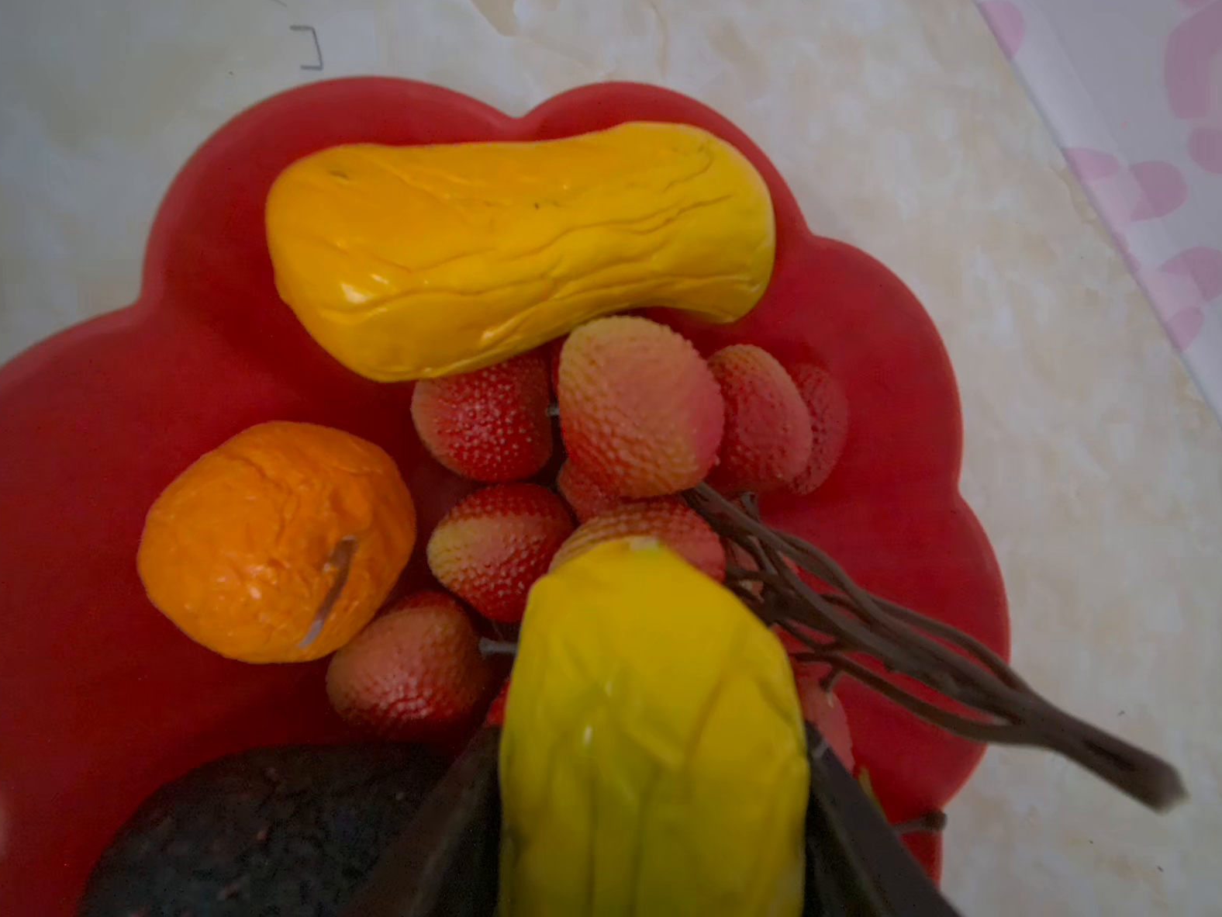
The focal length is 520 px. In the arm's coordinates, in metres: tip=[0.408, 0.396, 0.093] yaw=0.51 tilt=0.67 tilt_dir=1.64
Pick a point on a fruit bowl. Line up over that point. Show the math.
Fruit bowl: pixel (65, 701)
Spot straight below the gripper: (636, 751)
Error right in the image: about -0.103 m
Error up in the image: about 0.007 m
Image right, in the arm's axes = (cos(yaw), sin(yaw)) = (cos(0.51), sin(0.51)) = (0.873, 0.488)
Image up, in the arm's axes = (-sin(yaw), cos(yaw)) = (-0.488, 0.873)
Move = error right * image right + error up * image up = -0.103 * (0.873, 0.488) + 0.007 * (-0.488, 0.873) = (-0.093, -0.044) m
Target = tip + move = (0.408, 0.396) + (-0.093, -0.044) = (0.315, 0.352) m
Distance to move = sqrt((-0.093)^2 + (-0.044)^2) = 0.103 m
Lined up already (within 0.02 m)? 0.103 >= 0.02, so no
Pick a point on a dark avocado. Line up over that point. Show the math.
Dark avocado: pixel (261, 837)
Spot straight below the gripper: (636, 751)
Error right in the image: about -0.065 m
Error up in the image: about -0.016 m
Image right, in the arm's axes = (cos(yaw), sin(yaw)) = (cos(0.51), sin(0.51)) = (0.873, 0.488)
Image up, in the arm's axes = (-sin(yaw), cos(yaw)) = (-0.488, 0.873)
Move = error right * image right + error up * image up = -0.065 * (0.873, 0.488) + (-0.016) * (-0.488, 0.873) = (-0.049, -0.046) m
Target = tip + move = (0.408, 0.396) + (-0.049, -0.046) = (0.359, 0.350) m
Distance to move = sqrt((-0.049)^2 + (-0.046)^2) = 0.067 m
Lined up already (within 0.02 m)? 0.067 >= 0.02, so no
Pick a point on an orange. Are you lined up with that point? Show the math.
Orange: pixel (277, 543)
Spot straight below the gripper: (636, 751)
Error right in the image: about -0.066 m
Error up in the image: about 0.035 m
Image right, in the arm's axes = (cos(yaw), sin(yaw)) = (cos(0.51), sin(0.51)) = (0.873, 0.488)
Image up, in the arm's axes = (-sin(yaw), cos(yaw)) = (-0.488, 0.873)
Move = error right * image right + error up * image up = -0.066 * (0.873, 0.488) + 0.035 * (-0.488, 0.873) = (-0.075, -0.002) m
Target = tip + move = (0.408, 0.396) + (-0.075, -0.002) = (0.333, 0.394) m
Distance to move = sqrt((-0.075)^2 + (-0.002)^2) = 0.075 m
Lined up (within 0.02 m)? 0.075 >= 0.02, so no
